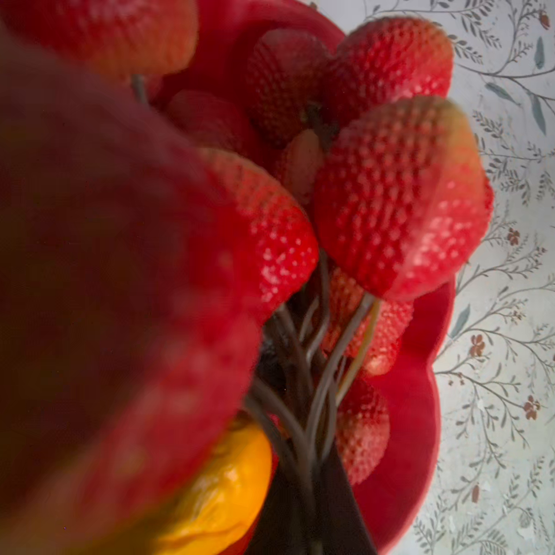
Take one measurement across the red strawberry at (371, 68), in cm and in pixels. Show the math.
Real span ≈ 3.9 cm
Opposite edges: (323, 83), (452, 46)
Span in the image = √((452 − 323)² + (83 − 46)²) = 134 px
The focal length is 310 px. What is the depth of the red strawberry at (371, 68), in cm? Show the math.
Distance = focal length × real span / span in the image = 310 × 3.9 / 134 = 9.0 cm
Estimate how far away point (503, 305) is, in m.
0.238
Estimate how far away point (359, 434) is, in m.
0.098
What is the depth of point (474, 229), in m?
0.075
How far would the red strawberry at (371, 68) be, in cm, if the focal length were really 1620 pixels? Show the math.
Distance = focal length × real span / span in the image = 1620 × 3.9 / 134 = 47.1 cm
